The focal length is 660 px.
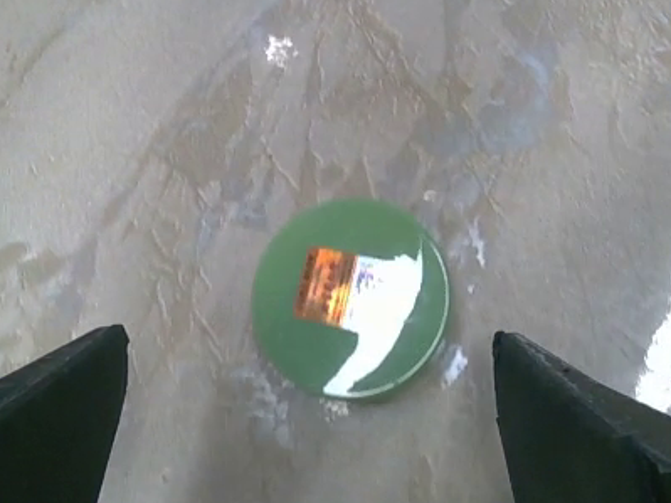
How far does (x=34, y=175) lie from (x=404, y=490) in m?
0.145

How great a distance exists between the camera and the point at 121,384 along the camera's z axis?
0.147 m

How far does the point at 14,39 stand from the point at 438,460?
7.49 inches

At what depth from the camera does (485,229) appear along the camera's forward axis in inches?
6.78

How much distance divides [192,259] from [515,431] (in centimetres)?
10.0

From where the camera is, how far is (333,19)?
197 mm

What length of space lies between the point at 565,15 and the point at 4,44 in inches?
7.11

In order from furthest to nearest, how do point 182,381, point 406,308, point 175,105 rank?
point 175,105
point 182,381
point 406,308

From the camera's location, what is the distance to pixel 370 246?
160mm

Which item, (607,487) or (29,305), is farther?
(29,305)

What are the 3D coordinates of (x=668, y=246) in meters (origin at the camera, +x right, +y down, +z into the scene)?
(0.083, -0.001, 0.162)

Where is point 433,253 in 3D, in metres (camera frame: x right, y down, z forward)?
(0.023, 0.000, 0.156)

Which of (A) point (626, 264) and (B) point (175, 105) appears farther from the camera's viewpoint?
(B) point (175, 105)

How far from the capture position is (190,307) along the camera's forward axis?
183mm

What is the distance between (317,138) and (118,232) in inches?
2.54

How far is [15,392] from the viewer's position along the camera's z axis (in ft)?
0.352

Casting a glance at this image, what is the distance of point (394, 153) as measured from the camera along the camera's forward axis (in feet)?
0.599

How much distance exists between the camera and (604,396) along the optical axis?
10.8cm

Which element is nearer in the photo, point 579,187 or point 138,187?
point 579,187

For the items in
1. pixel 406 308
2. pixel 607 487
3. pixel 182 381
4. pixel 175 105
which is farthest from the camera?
pixel 175 105

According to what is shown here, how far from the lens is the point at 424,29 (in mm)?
190

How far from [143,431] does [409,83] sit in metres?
0.121

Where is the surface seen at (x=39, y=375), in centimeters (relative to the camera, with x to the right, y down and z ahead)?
(-5.2, 2.2, 11.6)
